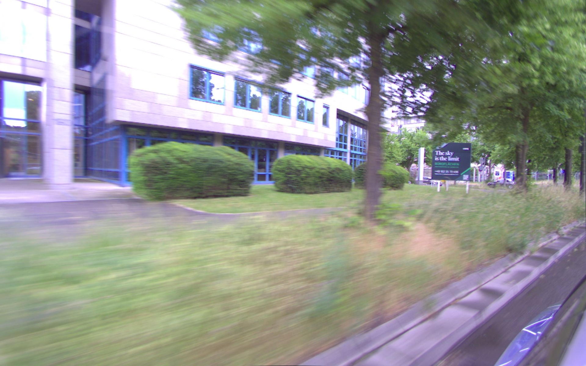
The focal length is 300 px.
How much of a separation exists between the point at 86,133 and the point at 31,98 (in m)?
7.37

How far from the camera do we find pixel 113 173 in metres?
17.3

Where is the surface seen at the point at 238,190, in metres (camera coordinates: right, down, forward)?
(-2.14, 0.46, 12.85)

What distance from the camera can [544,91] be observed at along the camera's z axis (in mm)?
9040

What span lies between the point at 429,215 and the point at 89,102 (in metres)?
26.4

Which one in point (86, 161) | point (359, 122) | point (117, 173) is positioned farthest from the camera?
point (359, 122)

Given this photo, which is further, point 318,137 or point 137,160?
point 318,137

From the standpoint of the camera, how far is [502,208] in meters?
6.79

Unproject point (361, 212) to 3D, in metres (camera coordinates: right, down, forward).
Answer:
(1.25, 0.55, 5.24)

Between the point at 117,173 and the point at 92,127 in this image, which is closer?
the point at 117,173

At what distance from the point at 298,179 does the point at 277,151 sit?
27.2 ft

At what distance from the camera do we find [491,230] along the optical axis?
5198mm

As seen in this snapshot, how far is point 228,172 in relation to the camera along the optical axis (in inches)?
485

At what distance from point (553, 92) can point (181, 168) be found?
43.3 feet

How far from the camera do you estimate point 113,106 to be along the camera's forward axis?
1469 centimetres

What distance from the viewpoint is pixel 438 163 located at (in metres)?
24.7

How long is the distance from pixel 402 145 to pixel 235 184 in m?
50.7

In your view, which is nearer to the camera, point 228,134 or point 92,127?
point 228,134

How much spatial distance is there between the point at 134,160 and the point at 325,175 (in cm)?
941

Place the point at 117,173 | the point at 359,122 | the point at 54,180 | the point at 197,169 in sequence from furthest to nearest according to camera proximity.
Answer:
1. the point at 359,122
2. the point at 117,173
3. the point at 54,180
4. the point at 197,169

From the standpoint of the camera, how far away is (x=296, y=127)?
22981 millimetres

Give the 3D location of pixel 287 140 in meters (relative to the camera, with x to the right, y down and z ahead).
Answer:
(-0.15, -2.87, 23.31)

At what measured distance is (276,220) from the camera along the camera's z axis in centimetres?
538
